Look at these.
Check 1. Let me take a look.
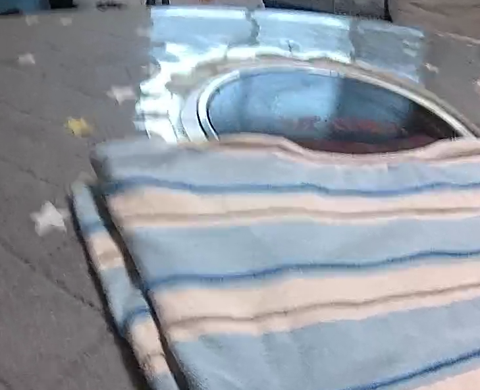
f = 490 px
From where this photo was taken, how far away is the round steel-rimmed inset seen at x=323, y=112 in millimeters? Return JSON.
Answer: {"estimate_mm": 413}
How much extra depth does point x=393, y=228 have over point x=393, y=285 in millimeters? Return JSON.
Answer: {"estimate_mm": 42}
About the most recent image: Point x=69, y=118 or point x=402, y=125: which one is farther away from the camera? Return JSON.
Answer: {"estimate": "point x=402, y=125"}
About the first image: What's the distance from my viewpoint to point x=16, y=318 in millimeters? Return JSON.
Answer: {"estimate_mm": 202}
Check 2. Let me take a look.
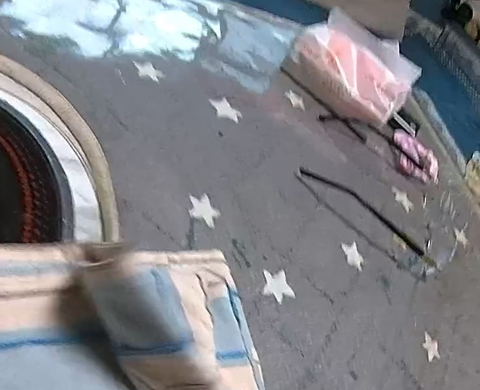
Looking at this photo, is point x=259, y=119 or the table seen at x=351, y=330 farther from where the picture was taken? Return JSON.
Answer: {"estimate": "point x=259, y=119"}
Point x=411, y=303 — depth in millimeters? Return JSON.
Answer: {"estimate_mm": 375}
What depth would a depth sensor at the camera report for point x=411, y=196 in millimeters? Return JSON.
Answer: {"estimate_mm": 487}
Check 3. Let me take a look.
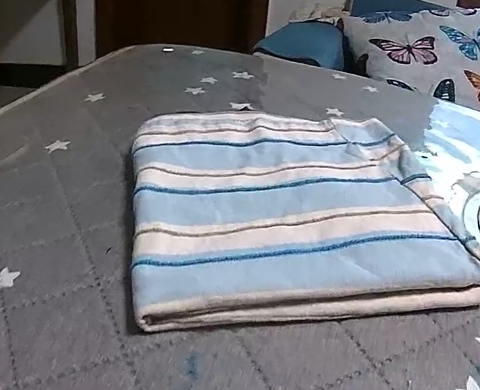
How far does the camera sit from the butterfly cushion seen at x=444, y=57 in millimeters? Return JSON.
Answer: {"estimate_mm": 1512}
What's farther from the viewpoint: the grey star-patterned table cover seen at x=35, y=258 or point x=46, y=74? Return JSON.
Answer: {"estimate": "point x=46, y=74"}
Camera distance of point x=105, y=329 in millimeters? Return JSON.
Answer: {"estimate_mm": 230}
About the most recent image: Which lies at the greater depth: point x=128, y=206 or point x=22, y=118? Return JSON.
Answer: {"estimate": "point x=22, y=118"}
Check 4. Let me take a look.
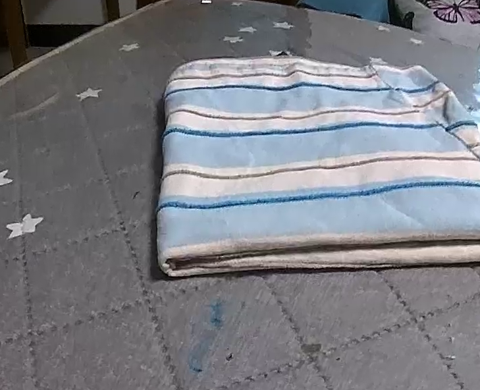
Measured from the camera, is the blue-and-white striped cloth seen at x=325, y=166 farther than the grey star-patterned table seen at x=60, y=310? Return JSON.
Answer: {"estimate": true}
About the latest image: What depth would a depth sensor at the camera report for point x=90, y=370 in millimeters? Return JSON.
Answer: {"estimate_mm": 179}
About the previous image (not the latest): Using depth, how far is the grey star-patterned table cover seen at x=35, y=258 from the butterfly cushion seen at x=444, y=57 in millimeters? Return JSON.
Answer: {"estimate_mm": 1564}
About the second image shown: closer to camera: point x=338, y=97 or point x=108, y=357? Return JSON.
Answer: {"estimate": "point x=108, y=357"}
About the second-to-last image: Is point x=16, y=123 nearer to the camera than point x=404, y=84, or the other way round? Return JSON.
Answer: {"estimate": "point x=16, y=123"}
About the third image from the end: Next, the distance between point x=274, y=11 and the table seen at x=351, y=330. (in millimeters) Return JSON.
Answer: {"estimate_mm": 1427}
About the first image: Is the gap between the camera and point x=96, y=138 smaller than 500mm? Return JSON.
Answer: {"estimate": true}
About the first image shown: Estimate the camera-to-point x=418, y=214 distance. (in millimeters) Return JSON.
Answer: {"estimate_mm": 295}
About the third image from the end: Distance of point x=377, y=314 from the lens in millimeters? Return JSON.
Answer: {"estimate_mm": 344}
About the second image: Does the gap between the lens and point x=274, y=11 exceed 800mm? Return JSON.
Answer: {"estimate": true}
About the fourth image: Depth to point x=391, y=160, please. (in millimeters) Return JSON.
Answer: {"estimate_mm": 268}
